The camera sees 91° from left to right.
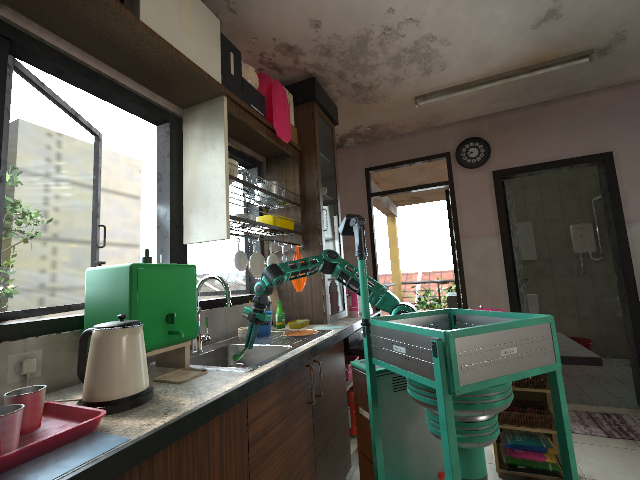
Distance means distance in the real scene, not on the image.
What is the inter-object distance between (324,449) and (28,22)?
6.793ft

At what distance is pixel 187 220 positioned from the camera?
1566 mm

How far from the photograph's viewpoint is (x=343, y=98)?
261.9cm

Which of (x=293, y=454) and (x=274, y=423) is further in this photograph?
(x=293, y=454)

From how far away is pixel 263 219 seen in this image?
198.1cm

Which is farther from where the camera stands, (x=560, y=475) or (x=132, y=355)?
(x=560, y=475)

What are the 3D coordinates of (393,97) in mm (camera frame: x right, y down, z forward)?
(621, -1204, 2648)

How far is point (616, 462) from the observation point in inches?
72.27

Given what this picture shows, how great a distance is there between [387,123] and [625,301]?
8.232 ft

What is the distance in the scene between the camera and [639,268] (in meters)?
2.491

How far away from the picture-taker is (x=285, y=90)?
2.074m

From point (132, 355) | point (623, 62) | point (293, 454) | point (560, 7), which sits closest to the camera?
point (132, 355)

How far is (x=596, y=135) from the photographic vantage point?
8.801 feet

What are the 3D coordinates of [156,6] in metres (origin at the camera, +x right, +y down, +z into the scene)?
(-0.625, -0.893, 1.198)

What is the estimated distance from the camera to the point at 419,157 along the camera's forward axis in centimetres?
325.7

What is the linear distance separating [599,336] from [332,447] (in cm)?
406.2

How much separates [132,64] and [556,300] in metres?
4.965

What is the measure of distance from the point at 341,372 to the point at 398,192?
6.784ft

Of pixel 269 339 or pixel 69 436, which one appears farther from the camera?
pixel 269 339

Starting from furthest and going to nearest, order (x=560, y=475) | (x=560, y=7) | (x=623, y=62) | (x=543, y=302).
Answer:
(x=543, y=302) → (x=623, y=62) → (x=560, y=7) → (x=560, y=475)

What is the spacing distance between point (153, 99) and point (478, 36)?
1.988 m

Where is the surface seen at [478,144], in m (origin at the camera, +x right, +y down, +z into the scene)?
(1.527, -0.920, 3.018)

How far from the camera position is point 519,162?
2.893 meters
